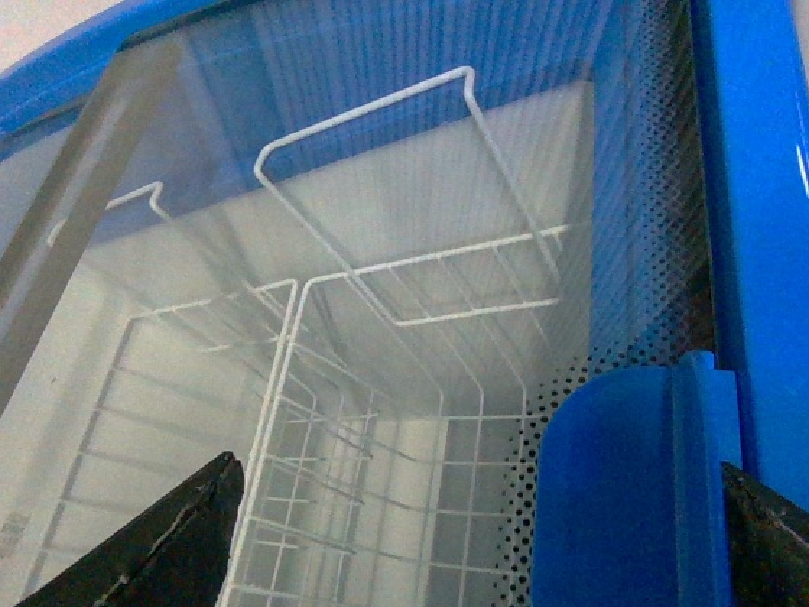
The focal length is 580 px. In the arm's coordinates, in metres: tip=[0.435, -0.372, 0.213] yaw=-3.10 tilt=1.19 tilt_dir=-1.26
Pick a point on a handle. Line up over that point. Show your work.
Handle: at (621, 536)
Where the gripper would land: (532, 518)
Error right in the image ≈ 0.018 m
Error up in the image ≈ -0.007 m
Image right, in the arm's axes = (cos(yaw), sin(yaw)) = (cos(-3.10), sin(-3.10)) = (-0.999, -0.042)
Image up, in the arm's axes = (-sin(yaw), cos(yaw)) = (0.042, -0.999)
Move = error right · image right + error up · image up = 0.018 · (-0.999, -0.042) + (-0.007) · (0.042, -0.999) = (-0.018, 0.006) m
Target = tip + move = (0.435, -0.372) + (-0.018, 0.006) = (0.417, -0.366) m
Length of the move = √((-0.018)² + 0.006²) = 0.019 m
Lined up before the move (within 0.02 m)? 0.019 < 0.02, so yes
